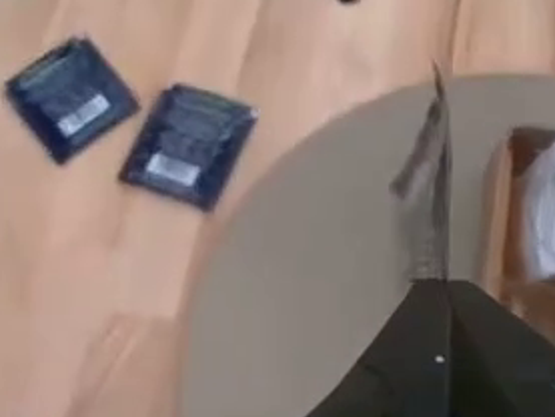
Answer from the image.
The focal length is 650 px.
Tell me the distance from the viewpoint to the spot at pixel 61,145.
[A] 0.440m [B] 0.240m
=> [A] 0.440m
Depth estimate for the spot at pixel 347,231, please.
[A] 0.738m [B] 0.397m
=> [B] 0.397m
Determine whether the spot at pixel 201,85 is located at a distance greater than 0.7m from the camera.
[A] Yes [B] No
=> [B] No
How much is the distance from the spot at pixel 347,231 to the spot at pixel 201,85?
[A] 0.214m [B] 0.324m [C] 0.142m
=> [C] 0.142m
Looking at this photo, what's the depth of the spot at pixel 363,149?
[A] 0.219m [B] 0.412m
=> [B] 0.412m
